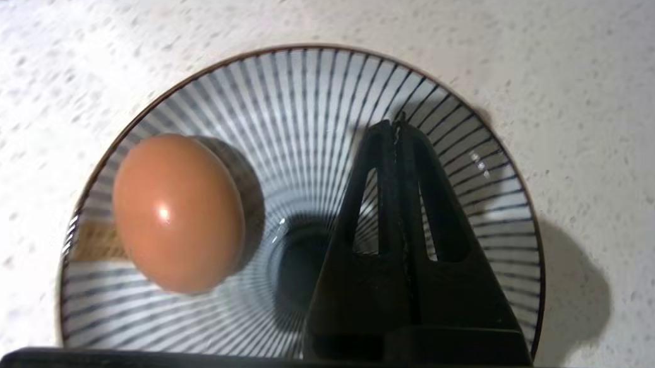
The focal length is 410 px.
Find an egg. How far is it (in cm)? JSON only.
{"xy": [179, 213], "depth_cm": 13.4}
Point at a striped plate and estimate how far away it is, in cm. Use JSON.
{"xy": [485, 136], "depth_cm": 17.5}
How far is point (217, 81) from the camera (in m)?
0.164
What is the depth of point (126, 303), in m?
0.154
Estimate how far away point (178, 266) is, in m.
0.136
